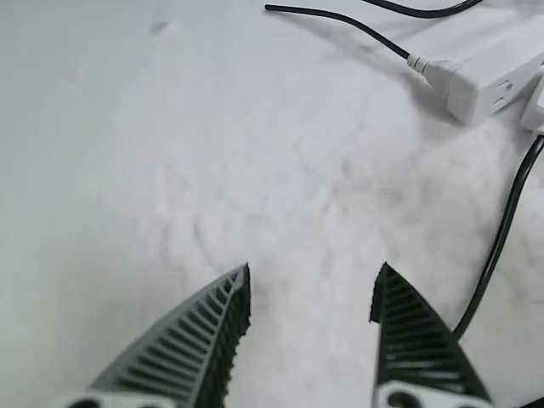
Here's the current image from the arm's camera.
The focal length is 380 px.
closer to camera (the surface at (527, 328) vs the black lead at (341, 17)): The surface at (527, 328)
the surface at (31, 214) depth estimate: 25.2 centimeters
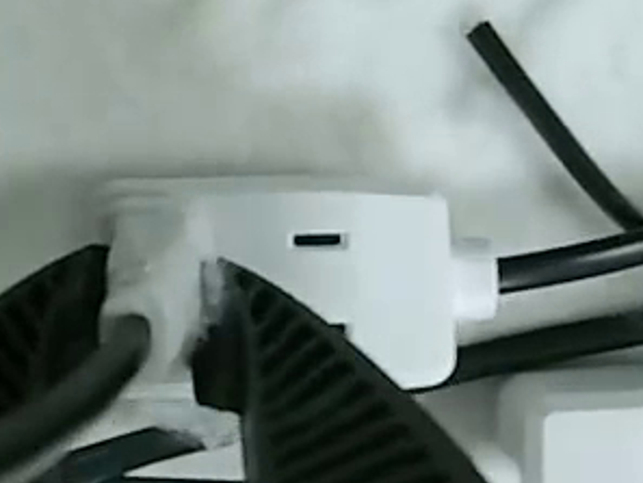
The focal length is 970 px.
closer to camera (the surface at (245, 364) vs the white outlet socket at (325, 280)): The surface at (245, 364)
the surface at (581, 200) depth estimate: 15.5 centimeters
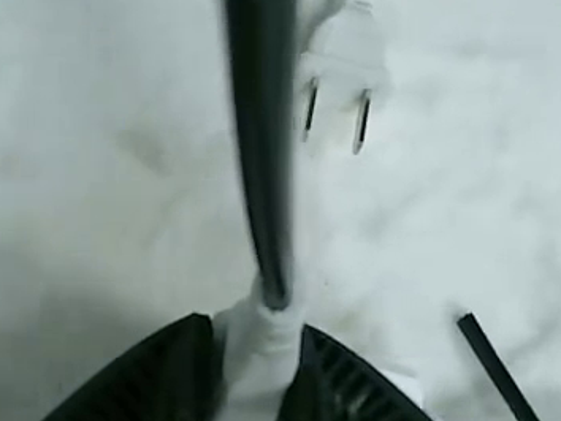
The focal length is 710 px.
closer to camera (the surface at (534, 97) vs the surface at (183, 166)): The surface at (183, 166)
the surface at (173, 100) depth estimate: 15.3 centimeters
